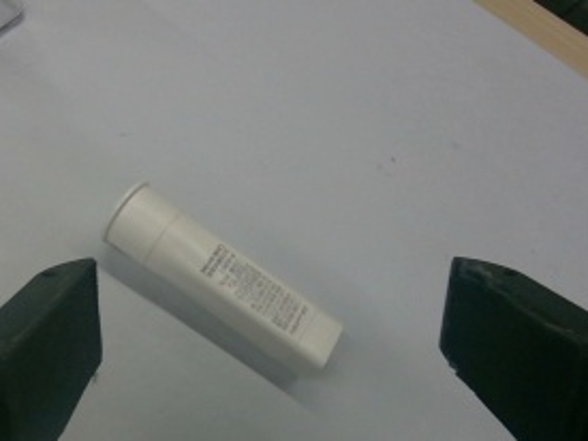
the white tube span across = 0.9 in
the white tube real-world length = 3.4 in
